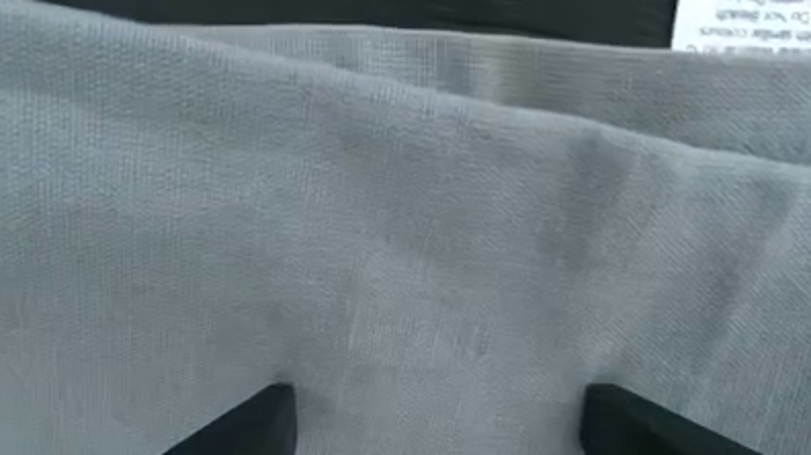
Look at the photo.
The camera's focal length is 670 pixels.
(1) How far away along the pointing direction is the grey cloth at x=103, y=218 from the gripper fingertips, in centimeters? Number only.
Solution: 0.9
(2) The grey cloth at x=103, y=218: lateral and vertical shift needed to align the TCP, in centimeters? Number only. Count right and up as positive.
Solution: -5.7, +3.2
